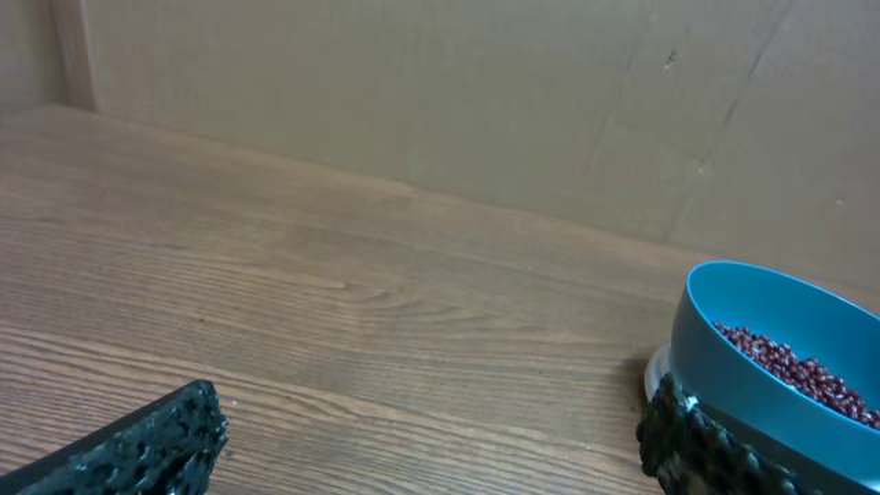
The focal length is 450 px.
- Does the blue bowl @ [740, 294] lie on the left-hand or right-hand side of the gripper?
= right
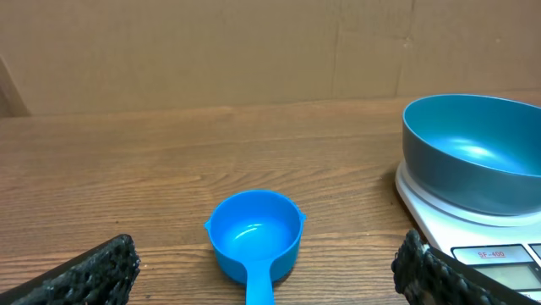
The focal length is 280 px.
- Does the small blue scoop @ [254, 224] lie on the left-hand or right-hand side of the gripper?
= left
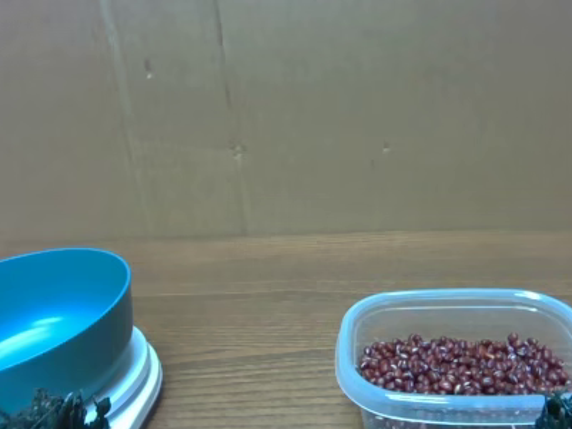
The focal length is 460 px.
- Does the white scale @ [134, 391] lie on the left-hand or right-hand side of the gripper?
= left
